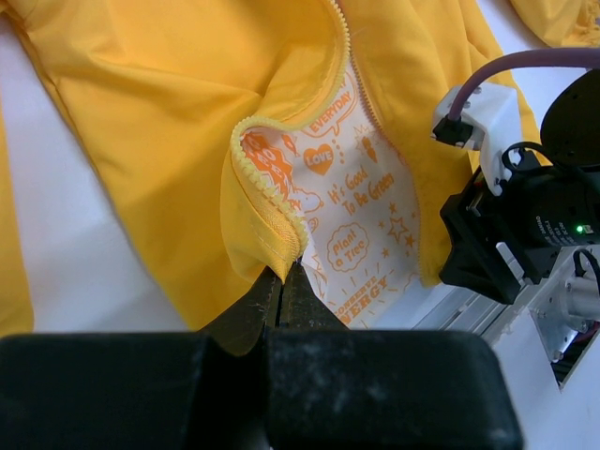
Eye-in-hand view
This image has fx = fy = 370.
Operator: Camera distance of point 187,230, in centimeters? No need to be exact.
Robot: Its depth is about 25 centimeters.
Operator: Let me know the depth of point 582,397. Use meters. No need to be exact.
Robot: Looks like 0.48 meters.
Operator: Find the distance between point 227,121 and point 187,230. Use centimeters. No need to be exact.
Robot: That's roughly 8 centimeters.
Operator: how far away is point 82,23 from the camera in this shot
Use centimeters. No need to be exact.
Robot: 22 centimeters from the camera.
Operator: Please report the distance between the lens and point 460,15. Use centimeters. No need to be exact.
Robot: The camera is 36 centimeters from point 460,15.
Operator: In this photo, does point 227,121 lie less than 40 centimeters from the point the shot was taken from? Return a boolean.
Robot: true
